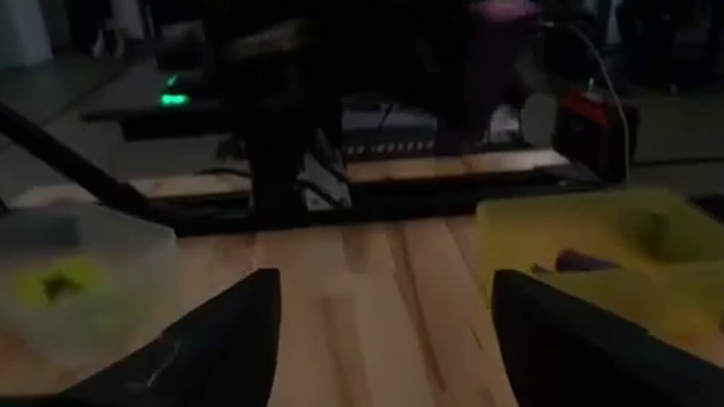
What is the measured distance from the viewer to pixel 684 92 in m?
4.19

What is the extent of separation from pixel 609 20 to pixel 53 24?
5181mm

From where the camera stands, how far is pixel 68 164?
0.53 m

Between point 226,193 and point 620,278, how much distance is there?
17.09 inches

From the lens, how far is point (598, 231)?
50.5 centimetres

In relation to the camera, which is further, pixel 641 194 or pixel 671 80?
pixel 671 80

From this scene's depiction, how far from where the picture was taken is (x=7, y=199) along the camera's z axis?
653 millimetres

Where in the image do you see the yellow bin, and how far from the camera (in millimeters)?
(654, 273), 379 millimeters

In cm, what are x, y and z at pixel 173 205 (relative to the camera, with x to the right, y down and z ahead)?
(-21.9, 0.3, 59.1)

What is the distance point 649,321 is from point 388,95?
0.30 m

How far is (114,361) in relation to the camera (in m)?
0.39

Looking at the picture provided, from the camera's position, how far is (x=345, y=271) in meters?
0.50

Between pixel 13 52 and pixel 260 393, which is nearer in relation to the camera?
pixel 260 393

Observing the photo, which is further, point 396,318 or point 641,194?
point 641,194

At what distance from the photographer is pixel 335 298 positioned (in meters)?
0.46

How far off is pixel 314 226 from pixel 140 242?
19.1 cm

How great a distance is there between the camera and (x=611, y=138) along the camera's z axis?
257.2 centimetres

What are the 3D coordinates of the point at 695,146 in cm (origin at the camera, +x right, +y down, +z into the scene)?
(200.7, -34.2, 319.0)
